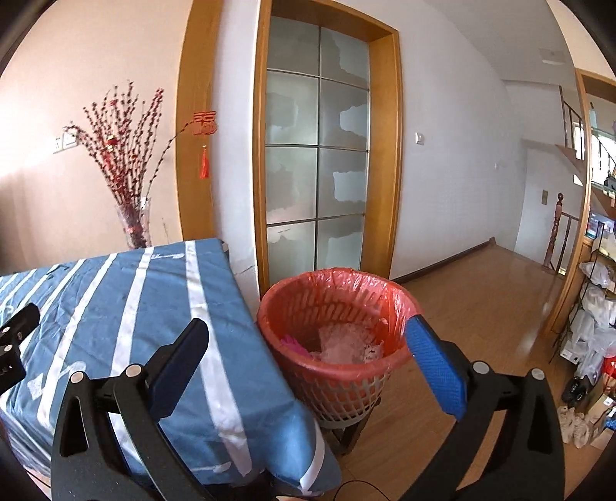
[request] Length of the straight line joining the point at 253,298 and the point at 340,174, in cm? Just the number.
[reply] 103.3
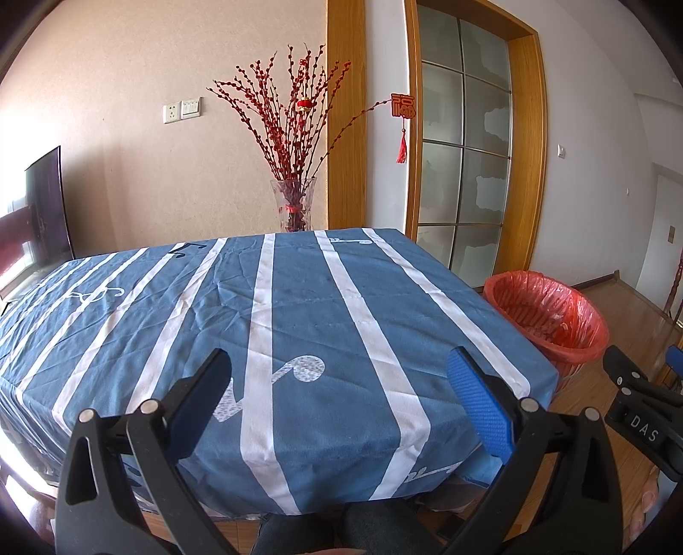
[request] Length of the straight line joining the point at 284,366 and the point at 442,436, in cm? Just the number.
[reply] 17.0
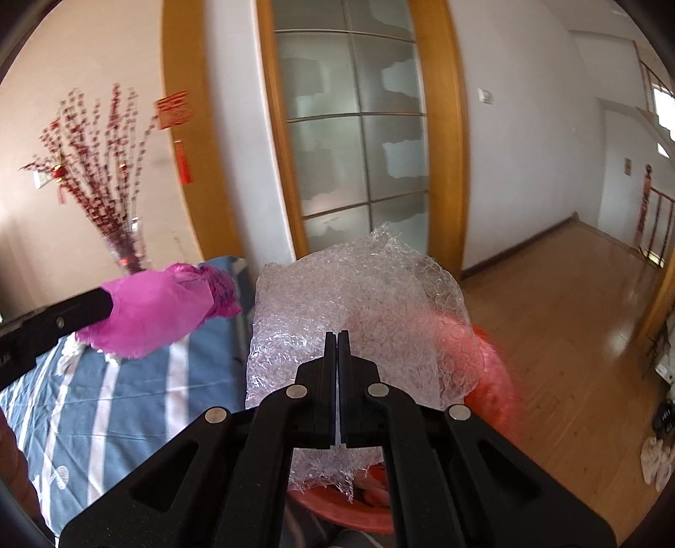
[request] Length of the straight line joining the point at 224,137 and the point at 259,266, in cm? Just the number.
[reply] 52.4
